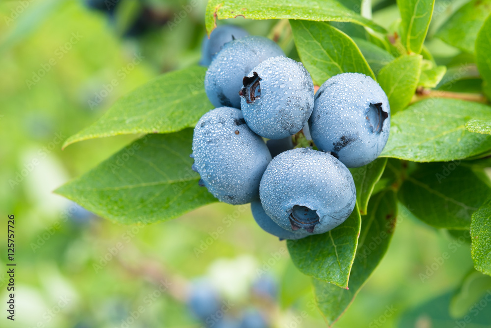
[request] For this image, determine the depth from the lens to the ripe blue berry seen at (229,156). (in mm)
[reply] Approx. 96 millimetres
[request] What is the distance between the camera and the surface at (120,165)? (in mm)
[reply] Approx. 121 millimetres
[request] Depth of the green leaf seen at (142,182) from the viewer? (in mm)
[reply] Approx. 121 millimetres
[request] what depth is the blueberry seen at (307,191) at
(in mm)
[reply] Approx. 93 millimetres
